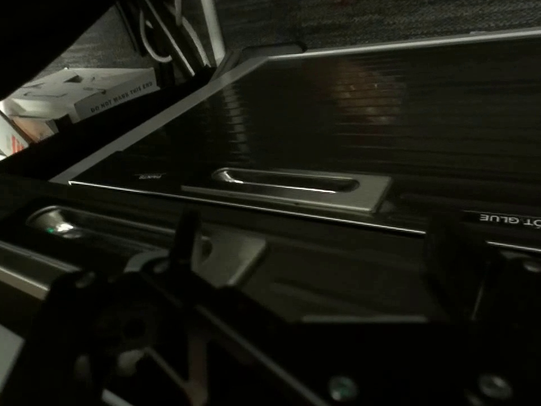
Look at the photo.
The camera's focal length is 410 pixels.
more distant: pixel (296, 35) or pixel (233, 343)	pixel (296, 35)
shallower of pixel (304, 382) and pixel (19, 325)	pixel (304, 382)
pixel (196, 17) depth (millimetres)	1148
pixel (279, 369) compared to pixel (313, 35), nearer	pixel (279, 369)
